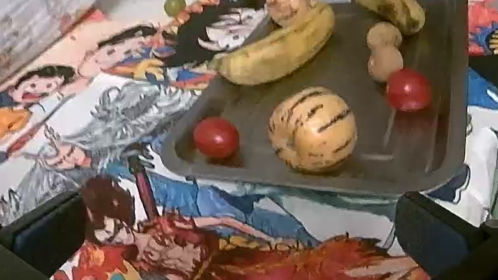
### If you read the photo like a line of English text, does the small dark red round fruit at pixel (407, 91) come after or before the middle?
(A) after (B) before
A

### To widen the gap between the small dark red round fruit at pixel (407, 91) and the brown fruit at pixel (311, 129) by nudging only the brown fruit at pixel (311, 129), which side of the brown fruit at pixel (311, 129) do you touch, right or left, in the camera's view?
(A) right (B) left
A

### If the brown fruit at pixel (311, 129) were nudged slightly to the right from the camera's view, would the brown fruit at pixel (311, 129) and the small green round fruit at pixel (176, 5) end up further apart or closer together?
(A) closer together (B) further apart
B

### If the gripper always grabs whichever remaining object is closest to the camera, would it grab the small green round fruit at pixel (176, 5) later than the brown fruit at pixel (311, 129)?
(A) yes (B) no
A

